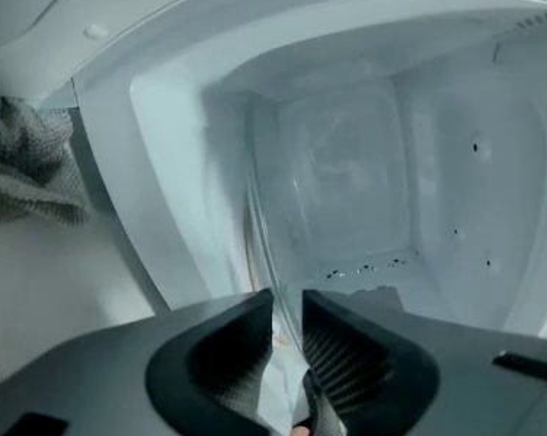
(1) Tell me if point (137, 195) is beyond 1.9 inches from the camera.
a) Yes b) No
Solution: a
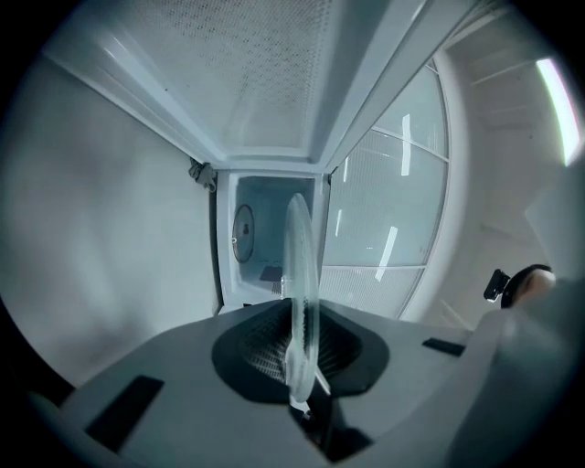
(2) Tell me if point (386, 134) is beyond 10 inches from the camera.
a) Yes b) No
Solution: a
